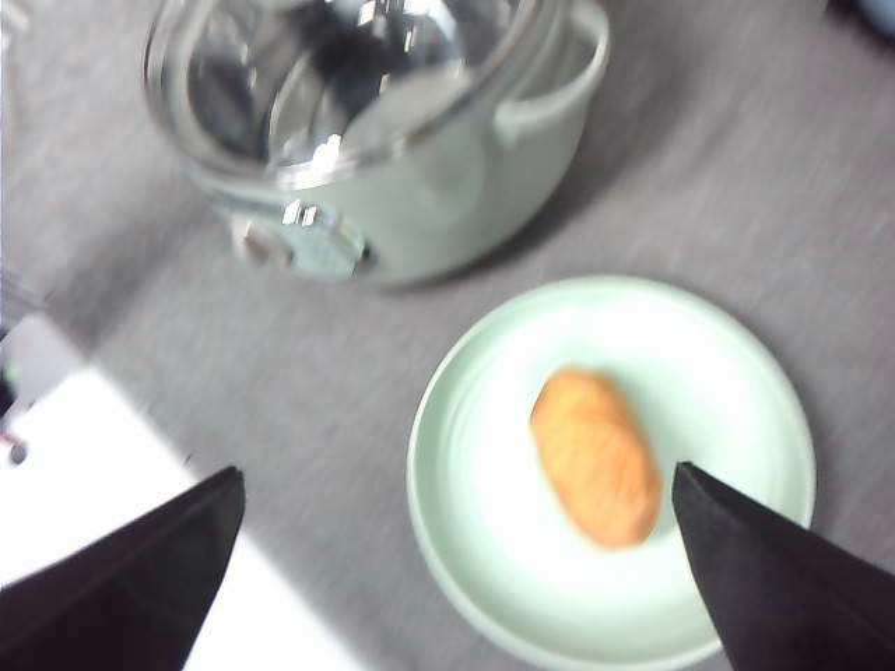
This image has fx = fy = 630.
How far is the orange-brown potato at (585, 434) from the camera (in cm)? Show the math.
True size ≈ 8.9 cm
Edge pixels: (557, 372), (634, 543)
Size in pixels = sqrt((634 - 557)^2 + (543 - 372)^2) = 188 px
Depth = focal length * true size / size in pixels = 630 * 8.9 / 188 = 29.8 cm
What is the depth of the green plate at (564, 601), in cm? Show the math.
True size ≈ 20.3 cm
Edge pixels: (487, 635), (719, 311)
Size in pixels = sqrt((719 - 487)^2 + (635 - 311)^2) = 398 px
Depth = focal length * true size / size in pixels = 630 * 20.3 / 398 = 32.1 cm
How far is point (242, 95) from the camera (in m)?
0.421
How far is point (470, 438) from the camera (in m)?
0.368
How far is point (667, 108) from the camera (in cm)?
41.5
